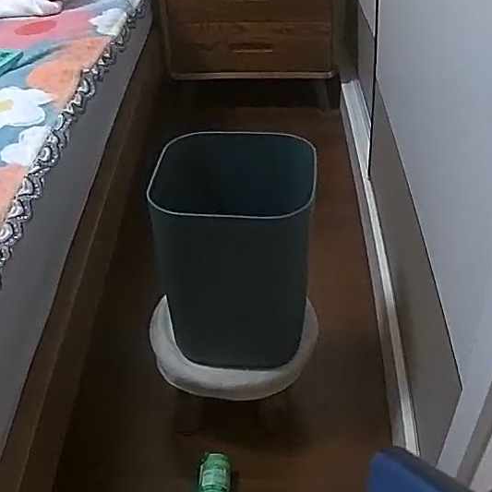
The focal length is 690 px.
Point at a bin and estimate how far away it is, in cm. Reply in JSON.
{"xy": [234, 308], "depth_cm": 93.8}
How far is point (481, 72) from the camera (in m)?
0.620
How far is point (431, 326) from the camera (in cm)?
87.9
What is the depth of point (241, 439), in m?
1.149
